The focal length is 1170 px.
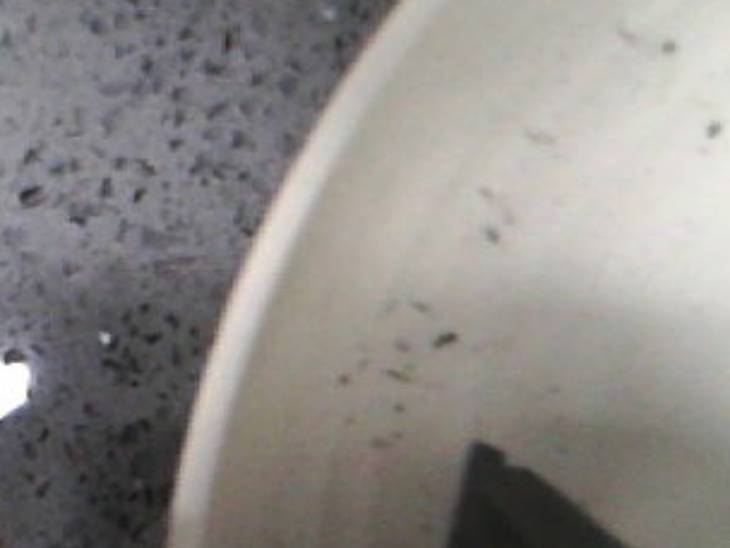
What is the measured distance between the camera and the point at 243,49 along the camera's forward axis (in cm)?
12.7

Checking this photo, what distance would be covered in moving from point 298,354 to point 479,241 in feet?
0.075

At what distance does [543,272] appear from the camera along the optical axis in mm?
130

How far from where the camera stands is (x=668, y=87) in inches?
5.01

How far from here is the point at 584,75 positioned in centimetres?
12.6

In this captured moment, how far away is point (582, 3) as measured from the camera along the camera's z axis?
124mm

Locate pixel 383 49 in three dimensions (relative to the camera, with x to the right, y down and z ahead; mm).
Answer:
(2, -23, 124)

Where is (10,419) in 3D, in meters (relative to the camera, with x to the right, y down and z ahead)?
(-0.040, 0.016, 0.129)

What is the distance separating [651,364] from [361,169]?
37 millimetres

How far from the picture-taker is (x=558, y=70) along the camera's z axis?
0.413ft

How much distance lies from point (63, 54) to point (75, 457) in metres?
0.045

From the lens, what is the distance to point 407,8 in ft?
0.405

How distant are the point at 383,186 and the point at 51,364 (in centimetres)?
4.2

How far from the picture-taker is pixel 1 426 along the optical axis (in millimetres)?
129

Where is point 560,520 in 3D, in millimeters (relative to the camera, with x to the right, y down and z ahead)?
(17, 21, 106)

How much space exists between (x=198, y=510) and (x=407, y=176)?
0.140ft

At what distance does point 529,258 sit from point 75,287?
0.050 meters

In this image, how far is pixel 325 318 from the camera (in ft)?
0.420
